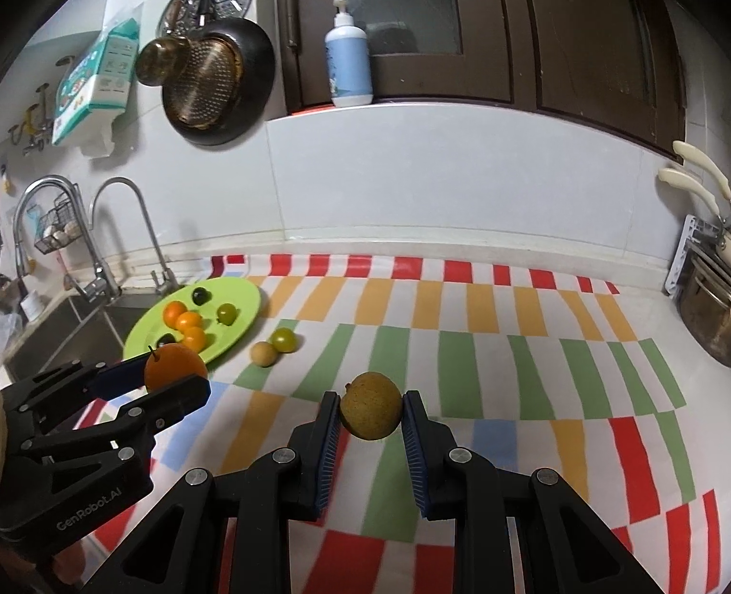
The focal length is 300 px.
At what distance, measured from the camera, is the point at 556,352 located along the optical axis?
0.892 feet

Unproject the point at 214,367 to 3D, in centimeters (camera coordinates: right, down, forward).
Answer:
(-17.2, 7.7, 29.7)

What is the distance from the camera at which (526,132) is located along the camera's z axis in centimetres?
31.3

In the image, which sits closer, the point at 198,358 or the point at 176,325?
the point at 198,358

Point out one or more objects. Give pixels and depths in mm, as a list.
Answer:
- small brownish-yellow round fruit [371,411]: 99 mm

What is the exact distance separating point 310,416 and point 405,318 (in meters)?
0.163

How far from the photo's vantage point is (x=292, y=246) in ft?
1.543

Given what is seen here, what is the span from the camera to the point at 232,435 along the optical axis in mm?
223

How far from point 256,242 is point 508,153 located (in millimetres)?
425

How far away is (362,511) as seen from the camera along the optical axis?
0.164m

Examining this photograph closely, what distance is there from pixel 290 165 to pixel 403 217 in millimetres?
189

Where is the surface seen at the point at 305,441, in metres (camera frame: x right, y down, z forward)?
(-0.018, 0.043, 0.080)

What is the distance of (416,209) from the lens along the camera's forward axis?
41.5 cm

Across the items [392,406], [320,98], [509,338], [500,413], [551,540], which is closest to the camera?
[551,540]

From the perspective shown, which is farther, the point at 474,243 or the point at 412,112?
the point at 474,243

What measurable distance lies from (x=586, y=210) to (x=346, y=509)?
486 mm

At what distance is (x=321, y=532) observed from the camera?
15.1 cm

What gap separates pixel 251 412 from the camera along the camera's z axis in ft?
0.800
